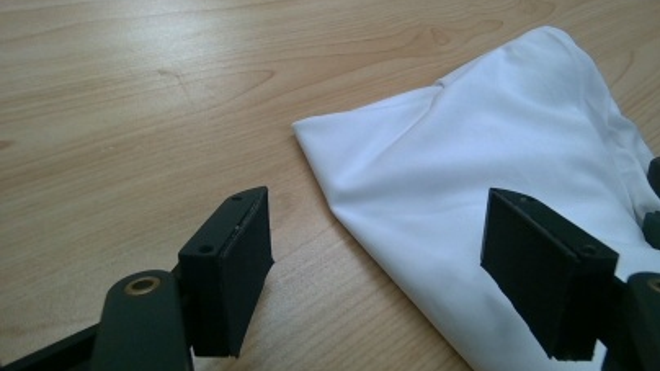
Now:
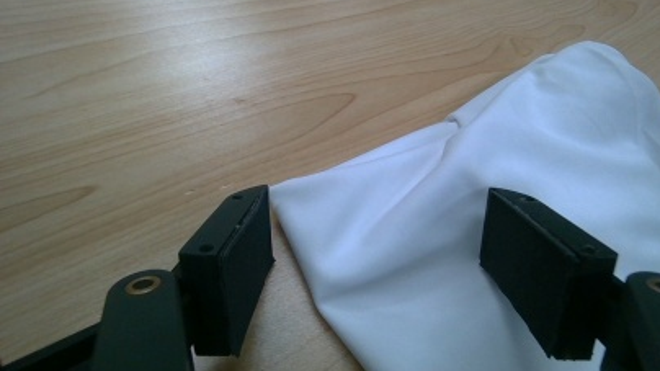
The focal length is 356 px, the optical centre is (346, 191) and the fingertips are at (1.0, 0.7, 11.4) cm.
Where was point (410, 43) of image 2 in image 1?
[335, 28]
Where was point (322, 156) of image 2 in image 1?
[235, 123]
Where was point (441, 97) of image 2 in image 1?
[356, 77]
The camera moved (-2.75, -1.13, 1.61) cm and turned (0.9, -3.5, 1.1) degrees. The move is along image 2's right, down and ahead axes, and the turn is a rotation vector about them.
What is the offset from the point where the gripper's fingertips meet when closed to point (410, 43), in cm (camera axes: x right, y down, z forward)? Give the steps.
Match in image 1: (335, 28)
Lens distortion: small
Corrected for the turn = (335, 28) rotated by (-0.9, 3.5, -1.1) degrees = (354, 35)
Parallax in x = 354 - 410 = -56 px
Pixels from centre = 354 - 346 = 8 px
Depth = (focal length * move right - pixels from centre * move ahead) / parallax = (356 * (-2.75) - 8 * 1.61) / (-56) = (-979 - 12.88) / (-56) = -991.88 / (-56) = 17.7 cm
Right of the camera = (x - centre x) * depth / focal length = (410 - 346) * 17.7 / 356 = 3.2 cm
Down from the camera = (y - centre y) * depth / focal length = (43 - 191) * 17.7 / 356 = -7.4 cm
Offset = (right, down, depth) - fingertips = (3.2, -7.4, 17.7) - (1.0, 0.7, 11.4) = (2.2, -8.1, 6.3) cm
Between the fingers? no
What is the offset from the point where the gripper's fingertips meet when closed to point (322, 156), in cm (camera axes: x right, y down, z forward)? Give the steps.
Match in image 1: (235, 123)
Lens distortion: small
Corrected for the turn = (235, 123) rotated by (-0.9, 3.5, -1.1) degrees = (258, 132)
Parallax in x = 258 - 322 = -64 px
Pixels from centre = 258 - 346 = -88 px
Depth = (focal length * move right - pixels from centre * move ahead) / parallax = (356 * (-2.75) - (-88) * 1.61) / (-64) = (-979 - (-141.68)) / (-64) = -837.32 / (-64) = 13.1 cm
Right of the camera = (x - centre x) * depth / focal length = (322 - 346) * 13.1 / 356 = -0.9 cm
Down from the camera = (y - centre y) * depth / focal length = (156 - 191) * 13.1 / 356 = -1.3 cm
Offset = (right, down, depth) - fingertips = (-0.9, -1.3, 13.1) - (1.0, 0.7, 11.4) = (-1.9, -2.0, 1.7) cm
Between the fingers? no
